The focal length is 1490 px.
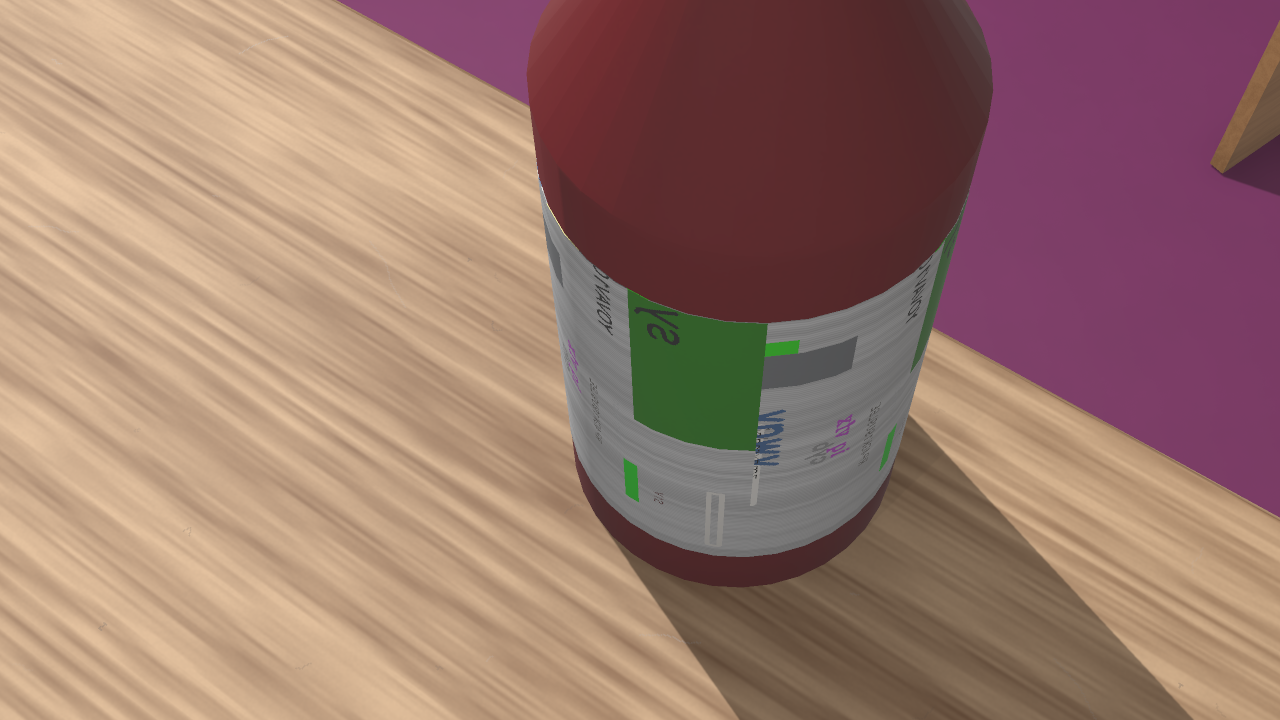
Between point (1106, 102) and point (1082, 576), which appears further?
point (1106, 102)

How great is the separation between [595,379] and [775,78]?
76 millimetres

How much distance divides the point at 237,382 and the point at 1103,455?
181 millimetres

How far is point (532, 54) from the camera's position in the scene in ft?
0.696

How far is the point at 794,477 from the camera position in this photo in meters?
0.252

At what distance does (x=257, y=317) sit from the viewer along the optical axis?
32.6 cm

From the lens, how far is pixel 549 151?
0.671 ft

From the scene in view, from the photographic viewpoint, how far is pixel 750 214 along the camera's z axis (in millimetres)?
192

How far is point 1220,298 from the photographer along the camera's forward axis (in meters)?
1.192

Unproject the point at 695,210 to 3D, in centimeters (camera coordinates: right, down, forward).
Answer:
(0.7, -1.9, 19.3)

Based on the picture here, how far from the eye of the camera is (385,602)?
0.956 ft

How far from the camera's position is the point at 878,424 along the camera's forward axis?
25.2 centimetres

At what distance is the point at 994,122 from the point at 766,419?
3.659ft

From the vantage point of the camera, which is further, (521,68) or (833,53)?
(521,68)

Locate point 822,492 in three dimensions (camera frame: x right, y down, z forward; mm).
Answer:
(32, 23, 262)

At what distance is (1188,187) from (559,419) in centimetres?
106.3

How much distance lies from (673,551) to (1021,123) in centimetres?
108.3

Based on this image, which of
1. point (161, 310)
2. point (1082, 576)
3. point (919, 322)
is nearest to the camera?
point (919, 322)

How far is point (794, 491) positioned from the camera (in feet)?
0.843

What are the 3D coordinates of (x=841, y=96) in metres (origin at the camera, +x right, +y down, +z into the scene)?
(0.025, -0.033, 0.186)

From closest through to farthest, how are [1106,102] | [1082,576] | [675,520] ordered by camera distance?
[675,520] < [1082,576] < [1106,102]

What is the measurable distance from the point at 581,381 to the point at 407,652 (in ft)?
0.232

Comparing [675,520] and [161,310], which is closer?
[675,520]
